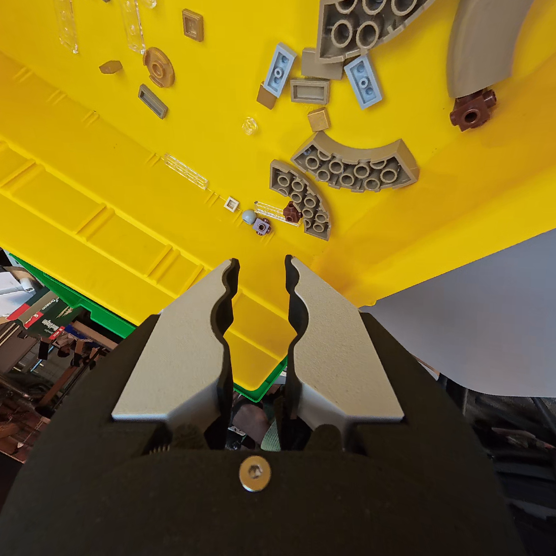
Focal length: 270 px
The spot at [477, 527] nearer to the lens than the spot at [383, 67]? True or false?
=> true
Give me the direct distance from the spot at [383, 67] to the spot at [477, 527]. In centimeters, please.
=> 12.7 cm
Does the spot at [385, 237] or the spot at [472, 201] sit farther from the camera?
=> the spot at [385, 237]
When you look at this photo, can you tell me which of the two, the spot at [451, 344] or the spot at [530, 60], is positioned farther away from the camera that took it?
=> the spot at [451, 344]
What distance is the spot at [393, 256] from the camera at? In centimeters, please.
=> 10.4 cm
